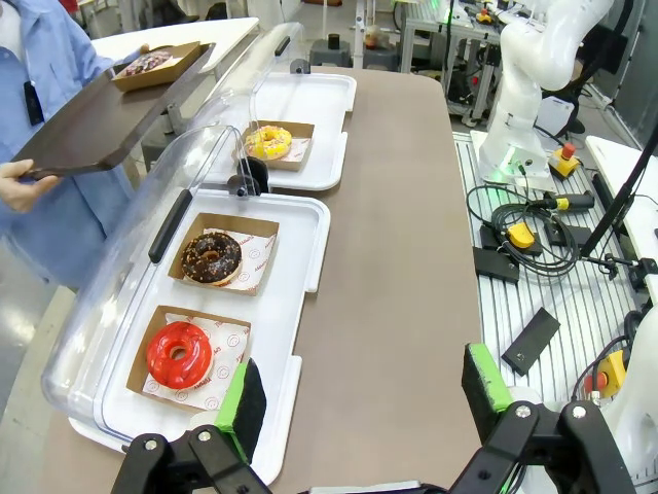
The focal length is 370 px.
Please tell me whether the spot at pixel x=616, y=318 or the spot at pixel x=622, y=421 is farther from the camera.
spot at pixel x=616, y=318
Depth estimate for the spot at pixel x=386, y=121, please. [m] Just the number.
0.823
Any idea how far the spot at pixel x=386, y=121 is from the spot at pixel x=622, y=421? [m] Just the number.
0.752
The spot at pixel x=316, y=179 nearer to the lens than the spot at pixel x=331, y=268?
No
